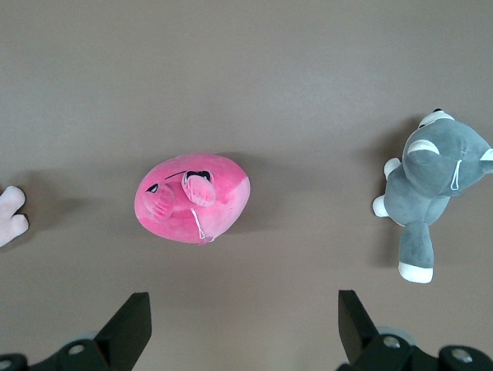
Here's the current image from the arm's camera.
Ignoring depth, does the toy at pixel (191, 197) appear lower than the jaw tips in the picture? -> no
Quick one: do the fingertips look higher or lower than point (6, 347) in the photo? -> higher
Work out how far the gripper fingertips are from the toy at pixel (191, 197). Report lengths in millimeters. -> 273
